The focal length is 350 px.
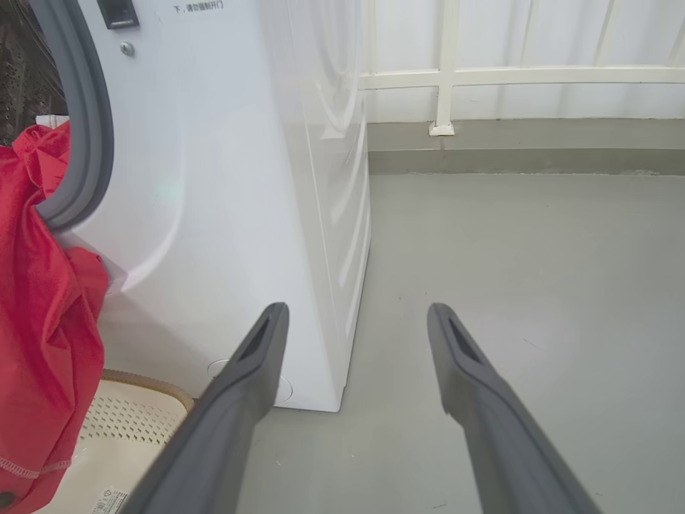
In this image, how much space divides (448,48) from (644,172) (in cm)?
62.0

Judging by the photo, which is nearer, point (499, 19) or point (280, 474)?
point (280, 474)

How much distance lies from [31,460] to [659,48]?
4.806ft

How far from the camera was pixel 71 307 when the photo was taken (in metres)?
0.326

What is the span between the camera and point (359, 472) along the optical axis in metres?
0.408

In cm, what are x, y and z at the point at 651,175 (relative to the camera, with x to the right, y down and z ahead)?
(82.0, -21.8, 91.3)

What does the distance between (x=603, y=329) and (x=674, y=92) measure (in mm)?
945

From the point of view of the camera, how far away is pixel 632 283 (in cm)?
61.8

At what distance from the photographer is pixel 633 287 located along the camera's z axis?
609mm

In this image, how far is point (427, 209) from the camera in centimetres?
88.5

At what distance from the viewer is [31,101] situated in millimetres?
567

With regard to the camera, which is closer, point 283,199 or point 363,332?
point 283,199

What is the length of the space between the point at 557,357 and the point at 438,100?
0.808 metres

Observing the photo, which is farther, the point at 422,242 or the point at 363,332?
the point at 422,242

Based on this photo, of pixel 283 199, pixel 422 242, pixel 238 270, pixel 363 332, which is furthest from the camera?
pixel 422 242

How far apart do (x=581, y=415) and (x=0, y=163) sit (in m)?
0.708

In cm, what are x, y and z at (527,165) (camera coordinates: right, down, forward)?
(50.7, -24.9, 97.2)

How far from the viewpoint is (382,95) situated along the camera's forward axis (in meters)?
1.115

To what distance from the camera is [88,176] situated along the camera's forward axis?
0.957 ft

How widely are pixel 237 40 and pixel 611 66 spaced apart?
1139mm

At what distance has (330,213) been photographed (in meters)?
0.364

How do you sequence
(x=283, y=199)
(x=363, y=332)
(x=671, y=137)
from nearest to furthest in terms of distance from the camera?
(x=283, y=199) → (x=363, y=332) → (x=671, y=137)

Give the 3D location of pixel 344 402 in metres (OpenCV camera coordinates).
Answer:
(0.002, 0.207, 0.483)
